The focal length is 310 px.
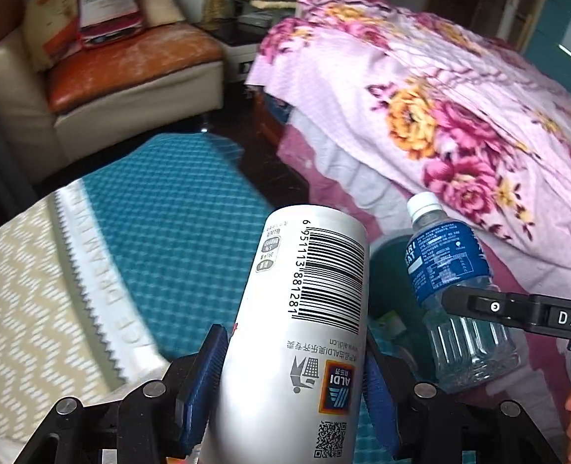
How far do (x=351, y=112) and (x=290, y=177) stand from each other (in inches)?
24.28

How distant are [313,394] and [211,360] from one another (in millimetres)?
34

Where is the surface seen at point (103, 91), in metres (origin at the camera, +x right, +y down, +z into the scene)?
(-0.585, -0.470, 0.789)

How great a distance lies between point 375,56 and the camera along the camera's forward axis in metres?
0.530

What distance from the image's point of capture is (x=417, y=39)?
0.596 meters

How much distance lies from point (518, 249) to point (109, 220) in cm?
55.6

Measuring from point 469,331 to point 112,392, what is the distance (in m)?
0.286

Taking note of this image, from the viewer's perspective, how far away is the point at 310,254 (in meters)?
0.107

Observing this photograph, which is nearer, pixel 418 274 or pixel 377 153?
pixel 418 274

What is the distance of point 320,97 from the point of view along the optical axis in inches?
23.16

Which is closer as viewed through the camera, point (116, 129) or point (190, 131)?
point (116, 129)

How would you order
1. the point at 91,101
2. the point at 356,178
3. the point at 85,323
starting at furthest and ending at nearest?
the point at 91,101
the point at 356,178
the point at 85,323

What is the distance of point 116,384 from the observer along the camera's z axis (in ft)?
0.696

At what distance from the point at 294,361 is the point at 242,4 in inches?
77.31

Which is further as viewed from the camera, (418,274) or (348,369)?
(418,274)

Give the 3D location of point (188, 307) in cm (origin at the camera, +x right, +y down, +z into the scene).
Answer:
(-9.0, 6.9, 26.7)

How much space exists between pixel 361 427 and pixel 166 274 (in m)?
0.231

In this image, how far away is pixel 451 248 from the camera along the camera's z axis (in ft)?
0.643

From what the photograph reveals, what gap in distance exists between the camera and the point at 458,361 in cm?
16.4

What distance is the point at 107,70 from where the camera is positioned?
31.17 inches

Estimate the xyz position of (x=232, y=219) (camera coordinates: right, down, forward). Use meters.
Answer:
(-0.059, -0.014, 0.334)

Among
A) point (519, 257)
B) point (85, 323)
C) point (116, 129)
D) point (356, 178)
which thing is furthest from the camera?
point (116, 129)

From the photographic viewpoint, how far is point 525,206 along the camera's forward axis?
0.339 meters
